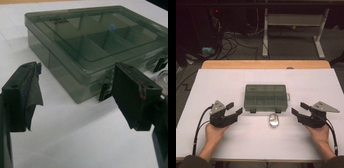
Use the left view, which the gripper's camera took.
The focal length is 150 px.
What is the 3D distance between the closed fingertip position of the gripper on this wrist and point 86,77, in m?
0.032

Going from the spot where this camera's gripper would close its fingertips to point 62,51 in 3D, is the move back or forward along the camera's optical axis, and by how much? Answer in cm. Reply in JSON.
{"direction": "forward", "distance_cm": 4.4}

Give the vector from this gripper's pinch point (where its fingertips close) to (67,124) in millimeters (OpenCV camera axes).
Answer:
(-9, 44, 39)

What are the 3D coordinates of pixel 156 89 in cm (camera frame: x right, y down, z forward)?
(3.6, 0.3, 8.0)

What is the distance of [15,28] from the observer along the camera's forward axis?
24.9 cm

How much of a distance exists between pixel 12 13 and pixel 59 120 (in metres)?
0.253

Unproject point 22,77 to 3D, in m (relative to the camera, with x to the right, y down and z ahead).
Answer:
(-0.035, -0.003, 0.083)

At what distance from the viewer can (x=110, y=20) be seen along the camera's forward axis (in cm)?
25.3

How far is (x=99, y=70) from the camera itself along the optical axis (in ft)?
0.463

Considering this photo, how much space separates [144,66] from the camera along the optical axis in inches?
8.68

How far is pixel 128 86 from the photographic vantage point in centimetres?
9.5

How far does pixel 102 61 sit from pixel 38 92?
7.3 centimetres

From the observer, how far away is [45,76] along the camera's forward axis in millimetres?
186

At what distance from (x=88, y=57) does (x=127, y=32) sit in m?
0.129

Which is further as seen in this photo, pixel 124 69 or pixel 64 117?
pixel 64 117

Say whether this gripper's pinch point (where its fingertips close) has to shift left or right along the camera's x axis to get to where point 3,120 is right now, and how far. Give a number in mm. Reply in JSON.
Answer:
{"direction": "left", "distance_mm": 26}

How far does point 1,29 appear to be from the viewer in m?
0.236

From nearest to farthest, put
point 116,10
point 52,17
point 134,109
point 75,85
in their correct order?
point 134,109, point 75,85, point 52,17, point 116,10

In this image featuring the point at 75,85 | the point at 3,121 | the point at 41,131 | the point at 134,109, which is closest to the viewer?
the point at 3,121

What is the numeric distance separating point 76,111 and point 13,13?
25.0cm

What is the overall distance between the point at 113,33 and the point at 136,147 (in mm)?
148

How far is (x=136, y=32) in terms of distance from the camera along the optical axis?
0.797 ft

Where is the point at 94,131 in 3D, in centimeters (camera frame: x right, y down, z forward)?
(0.9, 4.6, 14.9)

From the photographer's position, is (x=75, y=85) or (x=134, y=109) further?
(x=75, y=85)

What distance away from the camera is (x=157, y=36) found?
236 mm

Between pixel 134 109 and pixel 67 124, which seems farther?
pixel 67 124

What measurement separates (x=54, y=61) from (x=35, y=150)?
0.096 meters
